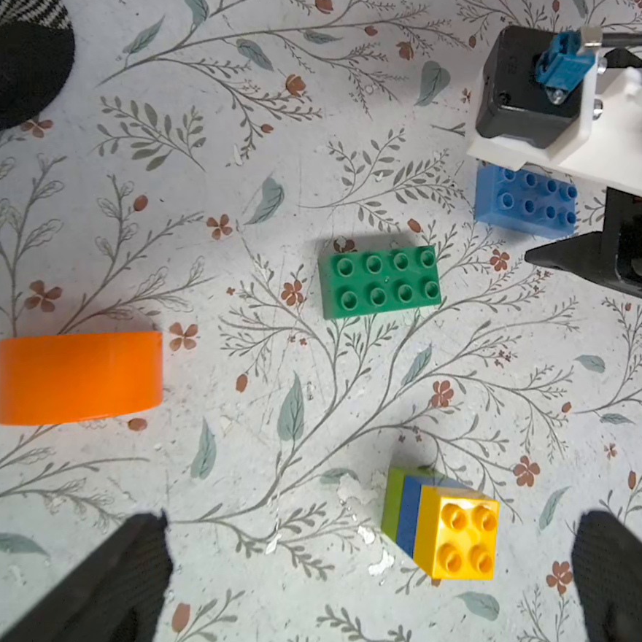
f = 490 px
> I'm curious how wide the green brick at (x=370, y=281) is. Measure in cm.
3.0 cm
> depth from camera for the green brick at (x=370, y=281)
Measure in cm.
25.8 cm
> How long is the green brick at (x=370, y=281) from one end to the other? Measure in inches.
2.5 in
